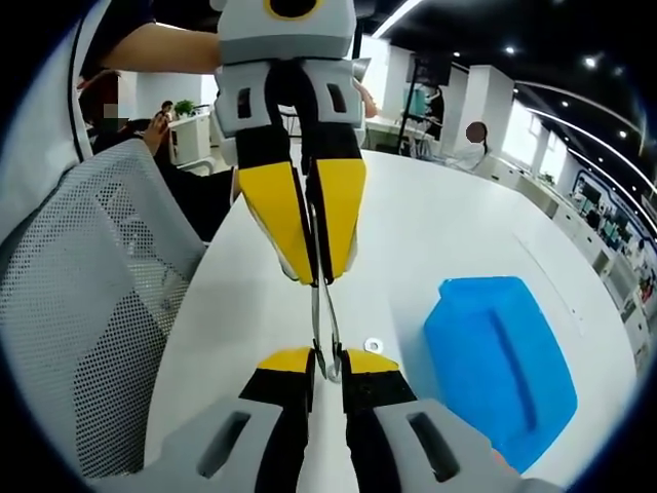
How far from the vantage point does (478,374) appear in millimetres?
137

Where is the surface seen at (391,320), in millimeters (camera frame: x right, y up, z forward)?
(55, -63, 184)

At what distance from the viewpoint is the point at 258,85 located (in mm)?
82

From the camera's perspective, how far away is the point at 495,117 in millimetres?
2569

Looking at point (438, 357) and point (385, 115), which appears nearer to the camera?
point (438, 357)

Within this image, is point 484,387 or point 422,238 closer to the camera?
point 484,387

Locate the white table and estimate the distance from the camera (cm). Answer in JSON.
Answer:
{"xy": [442, 227], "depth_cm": 33.0}

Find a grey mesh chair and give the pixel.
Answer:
(82, 339)

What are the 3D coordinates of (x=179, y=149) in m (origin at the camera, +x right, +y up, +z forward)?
(-2.311, 1.548, 2.442)

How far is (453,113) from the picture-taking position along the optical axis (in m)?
3.149

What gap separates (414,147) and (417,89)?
71.4 centimetres

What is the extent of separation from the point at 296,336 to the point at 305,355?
0.242 ft

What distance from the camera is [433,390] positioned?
132 mm

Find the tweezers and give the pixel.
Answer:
[325,308]

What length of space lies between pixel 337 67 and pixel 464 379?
0.216 meters

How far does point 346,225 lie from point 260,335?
0.127 m

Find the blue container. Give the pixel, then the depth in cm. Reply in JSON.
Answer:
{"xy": [502, 361], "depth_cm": 14.5}

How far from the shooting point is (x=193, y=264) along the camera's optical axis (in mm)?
216

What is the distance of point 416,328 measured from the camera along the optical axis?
17.9 centimetres

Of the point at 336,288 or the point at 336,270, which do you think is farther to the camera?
the point at 336,288

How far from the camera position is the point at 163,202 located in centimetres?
17.4
